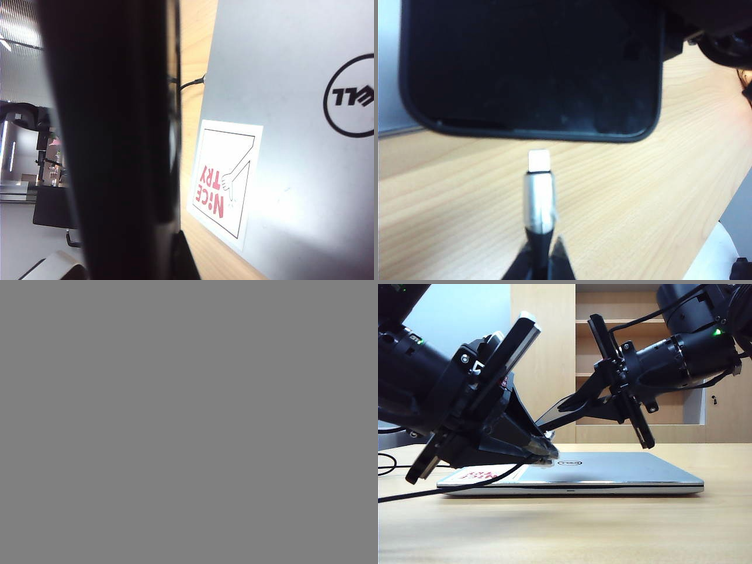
### How much is the distance from the phone at pixel (530, 64) to the point at (586, 228)? No need to be exact.
16cm.

### Find the distance between the point at (610, 27) and the point at (534, 115). No need to be exact.
4cm.

### What's the z-distance of the phone at pixel (530, 64) from the camera? No need to be exact.
7cm.

